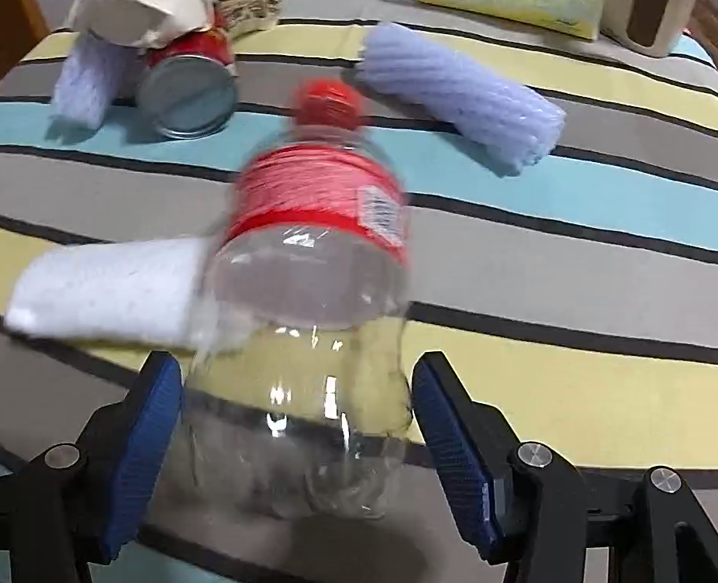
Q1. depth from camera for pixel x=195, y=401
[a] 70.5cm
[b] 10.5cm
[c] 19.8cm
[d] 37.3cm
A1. b

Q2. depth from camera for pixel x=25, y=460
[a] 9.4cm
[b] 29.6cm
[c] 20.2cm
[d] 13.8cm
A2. d

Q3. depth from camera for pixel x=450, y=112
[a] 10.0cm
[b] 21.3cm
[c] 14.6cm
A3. b

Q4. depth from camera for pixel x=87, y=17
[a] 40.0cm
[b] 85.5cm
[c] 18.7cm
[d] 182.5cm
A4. c

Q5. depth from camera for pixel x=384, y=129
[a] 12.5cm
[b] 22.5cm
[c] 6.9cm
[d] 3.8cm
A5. b

